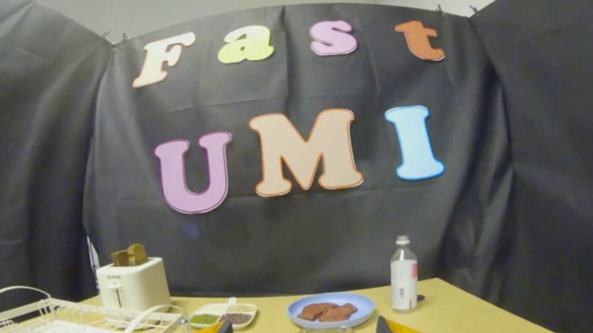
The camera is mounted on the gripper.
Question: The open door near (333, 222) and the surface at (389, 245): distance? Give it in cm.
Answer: There isn't an open door in this view.

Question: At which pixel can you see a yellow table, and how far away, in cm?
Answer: (508, 330), 32.7 centimetres

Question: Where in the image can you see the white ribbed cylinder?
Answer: I can't spot any white ribbed cylinder.

